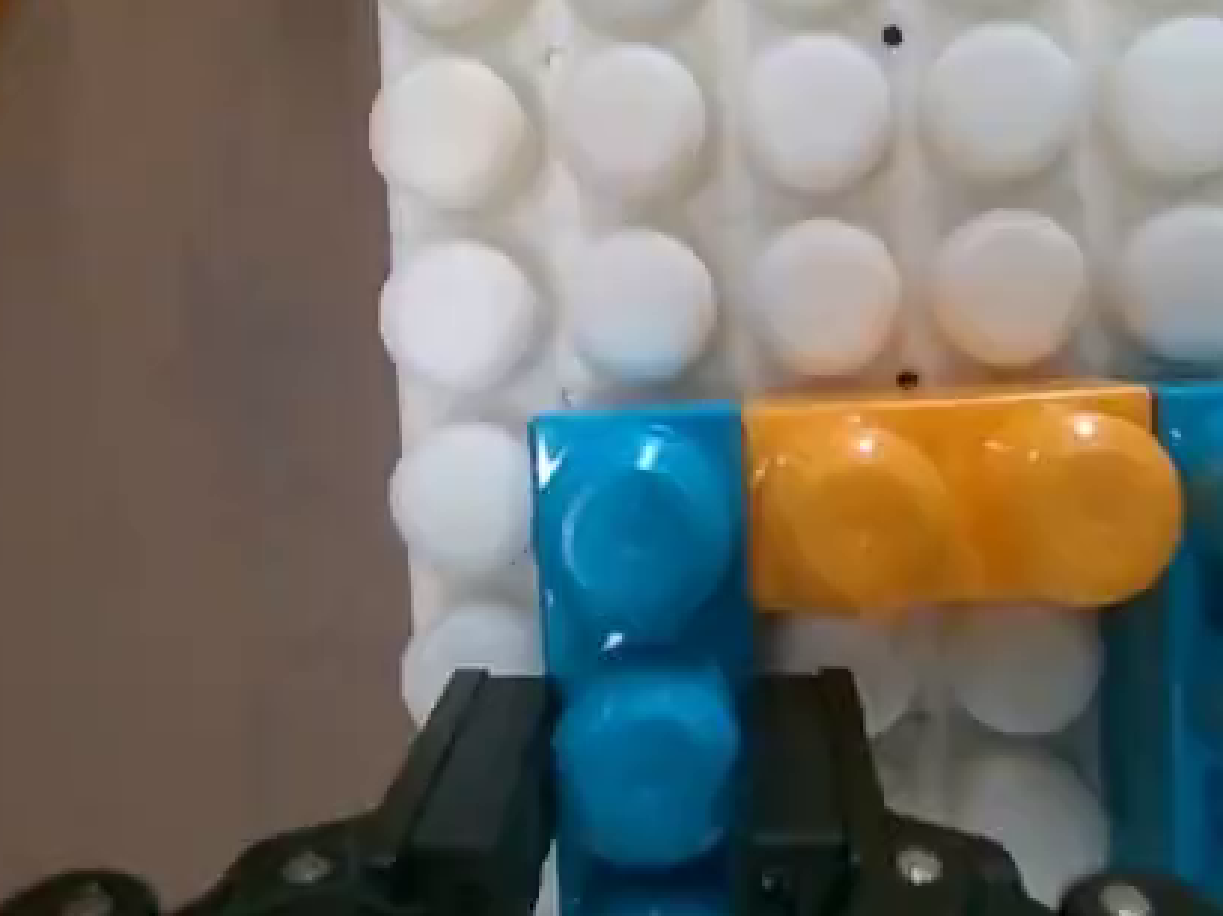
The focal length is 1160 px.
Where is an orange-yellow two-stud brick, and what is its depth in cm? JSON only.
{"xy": [962, 501], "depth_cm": 16.4}
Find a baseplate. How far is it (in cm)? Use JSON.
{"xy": [1016, 28], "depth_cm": 19.2}
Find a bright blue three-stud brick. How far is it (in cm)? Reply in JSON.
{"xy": [644, 736], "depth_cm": 12.9}
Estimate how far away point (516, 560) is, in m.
0.200
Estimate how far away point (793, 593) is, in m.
0.166
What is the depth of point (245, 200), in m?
0.237
